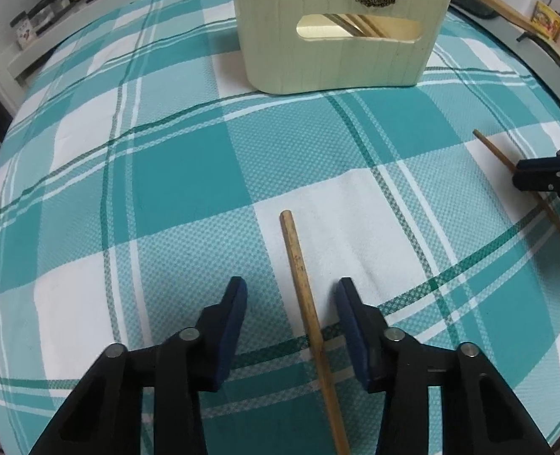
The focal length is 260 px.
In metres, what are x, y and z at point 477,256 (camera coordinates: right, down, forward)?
(0.118, 0.019, 0.123)

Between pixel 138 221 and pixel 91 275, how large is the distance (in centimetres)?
4.7

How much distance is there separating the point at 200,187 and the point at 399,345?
0.129 metres

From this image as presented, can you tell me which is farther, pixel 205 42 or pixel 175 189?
pixel 205 42

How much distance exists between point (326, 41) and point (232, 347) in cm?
17.8

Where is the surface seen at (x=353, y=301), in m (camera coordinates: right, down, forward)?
(0.029, 0.030, 0.097)

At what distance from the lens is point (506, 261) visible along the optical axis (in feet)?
0.393

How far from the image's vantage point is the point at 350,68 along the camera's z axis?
0.159m

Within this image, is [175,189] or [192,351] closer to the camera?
[192,351]

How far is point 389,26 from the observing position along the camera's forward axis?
13.6 cm

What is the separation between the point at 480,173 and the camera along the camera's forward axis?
0.147 metres

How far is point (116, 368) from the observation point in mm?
60

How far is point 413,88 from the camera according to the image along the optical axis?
18.2cm

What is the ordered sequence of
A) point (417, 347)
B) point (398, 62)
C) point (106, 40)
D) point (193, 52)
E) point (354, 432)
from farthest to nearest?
point (106, 40)
point (193, 52)
point (398, 62)
point (354, 432)
point (417, 347)

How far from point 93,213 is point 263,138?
0.127 m

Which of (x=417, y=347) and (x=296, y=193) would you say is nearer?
(x=417, y=347)

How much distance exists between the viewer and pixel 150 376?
0.067 meters

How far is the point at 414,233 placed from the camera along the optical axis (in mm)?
131

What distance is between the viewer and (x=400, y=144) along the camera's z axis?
156 mm

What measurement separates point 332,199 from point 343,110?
0.074 meters

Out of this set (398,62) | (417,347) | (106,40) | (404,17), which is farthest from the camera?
(106,40)

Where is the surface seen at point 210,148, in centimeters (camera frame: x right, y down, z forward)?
(-4.5, -5.0, 15.9)

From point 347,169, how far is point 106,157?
17.6cm
